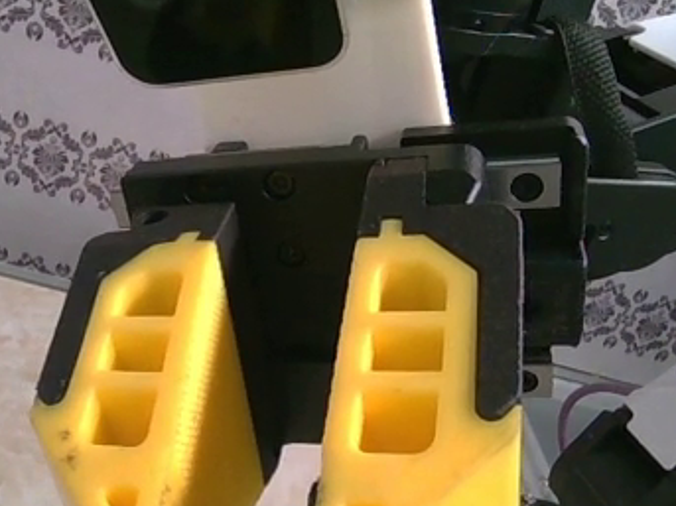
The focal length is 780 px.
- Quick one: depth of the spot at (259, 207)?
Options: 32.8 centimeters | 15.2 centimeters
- 15.2 centimeters
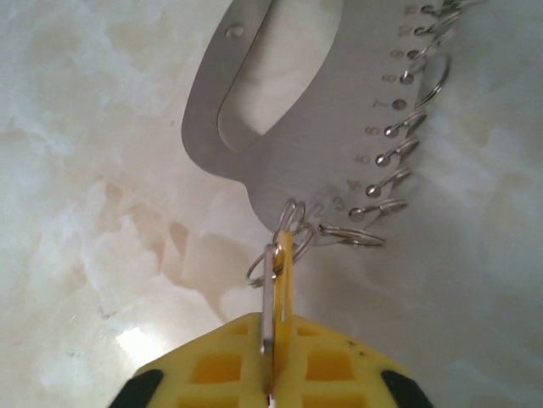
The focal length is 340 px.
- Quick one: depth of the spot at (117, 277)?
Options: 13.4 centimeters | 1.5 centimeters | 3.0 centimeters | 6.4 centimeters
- 13.4 centimeters
